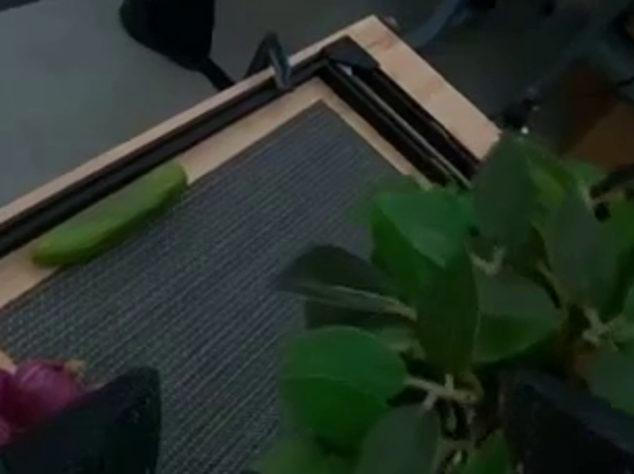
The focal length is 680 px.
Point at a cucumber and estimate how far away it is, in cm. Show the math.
Position in the image: (113, 217)
Edge pixels: (37, 264), (185, 175)
Size in the image = √((185 − 37)² + (264 − 175)²) = 173 px
Real size ≈ 16.2 cm
Distance = focal length × real size / size in the image = 680 × 16.2 / 173 = 63.7 cm
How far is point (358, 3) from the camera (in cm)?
258.0
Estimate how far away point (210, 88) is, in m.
2.042
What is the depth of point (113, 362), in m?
0.549
